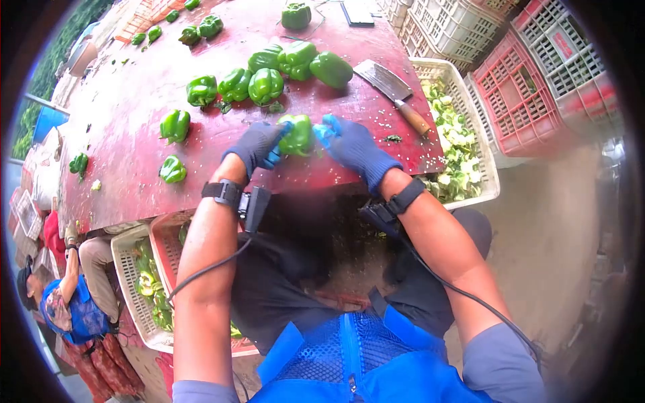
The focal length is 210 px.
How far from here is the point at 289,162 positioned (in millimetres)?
440

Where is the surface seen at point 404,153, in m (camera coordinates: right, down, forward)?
(0.190, -0.116, 0.421)

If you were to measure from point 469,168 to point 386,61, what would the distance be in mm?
409

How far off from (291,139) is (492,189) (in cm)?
59.5

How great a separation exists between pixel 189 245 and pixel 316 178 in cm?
28.2

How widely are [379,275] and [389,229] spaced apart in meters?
0.50

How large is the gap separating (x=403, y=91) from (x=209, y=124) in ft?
1.66

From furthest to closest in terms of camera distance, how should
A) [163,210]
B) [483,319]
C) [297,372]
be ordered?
[163,210] > [297,372] > [483,319]

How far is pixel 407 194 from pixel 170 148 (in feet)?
1.95

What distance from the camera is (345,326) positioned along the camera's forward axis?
0.961 ft

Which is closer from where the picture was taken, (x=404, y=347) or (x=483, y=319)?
(x=483, y=319)

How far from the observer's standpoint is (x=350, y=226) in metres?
0.77

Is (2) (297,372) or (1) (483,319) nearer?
(1) (483,319)

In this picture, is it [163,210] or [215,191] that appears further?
[163,210]

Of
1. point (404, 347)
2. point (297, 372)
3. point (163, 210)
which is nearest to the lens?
point (297, 372)

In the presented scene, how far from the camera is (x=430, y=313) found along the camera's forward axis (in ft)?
1.03

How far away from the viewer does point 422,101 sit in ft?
1.40

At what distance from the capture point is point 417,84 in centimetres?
42.8

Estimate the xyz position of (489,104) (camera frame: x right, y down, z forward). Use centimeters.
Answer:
(57.1, -34.1, 44.9)

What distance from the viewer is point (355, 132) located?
1.042 ft

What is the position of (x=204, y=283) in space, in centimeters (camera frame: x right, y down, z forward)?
(-14.2, 9.7, 21.3)

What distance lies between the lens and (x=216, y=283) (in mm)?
224

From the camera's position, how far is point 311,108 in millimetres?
442
